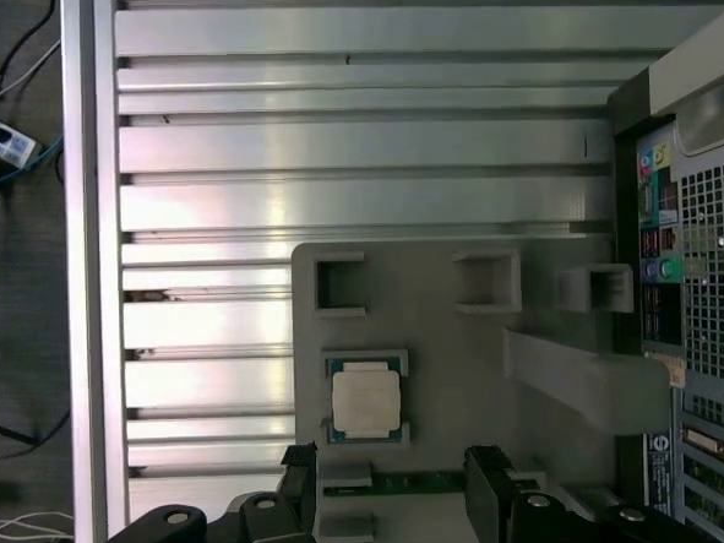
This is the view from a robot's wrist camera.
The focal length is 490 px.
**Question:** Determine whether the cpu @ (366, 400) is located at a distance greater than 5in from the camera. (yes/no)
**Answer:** yes

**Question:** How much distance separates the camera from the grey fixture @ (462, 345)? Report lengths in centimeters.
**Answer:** The grey fixture @ (462, 345) has a depth from the camera of 32.3cm.

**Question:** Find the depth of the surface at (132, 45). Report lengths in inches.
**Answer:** Relative to the camera, the surface at (132, 45) sits at a depth of 12.8in.

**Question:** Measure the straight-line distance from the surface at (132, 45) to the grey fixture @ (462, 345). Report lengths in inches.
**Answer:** The real-world distance between the surface at (132, 45) and the grey fixture @ (462, 345) is approximately 11.8in.

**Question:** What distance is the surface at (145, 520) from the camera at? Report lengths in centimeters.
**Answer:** The camera is separated from the surface at (145, 520) by 9.6cm.

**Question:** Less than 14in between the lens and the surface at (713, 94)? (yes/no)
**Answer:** yes

